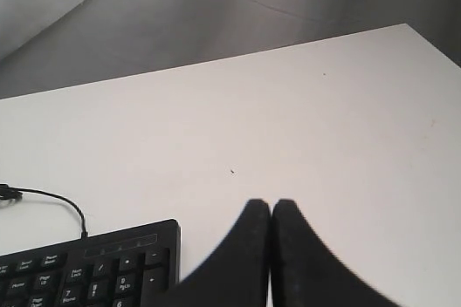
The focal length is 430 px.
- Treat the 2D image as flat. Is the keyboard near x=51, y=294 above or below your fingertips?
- In the 2D image, the keyboard near x=51, y=294 is below the fingertips.
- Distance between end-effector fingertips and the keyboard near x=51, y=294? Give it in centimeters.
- About 26.6 cm straight-line.
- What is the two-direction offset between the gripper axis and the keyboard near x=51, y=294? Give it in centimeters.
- You'd move 15.5 cm to the left and 14.8 cm down.
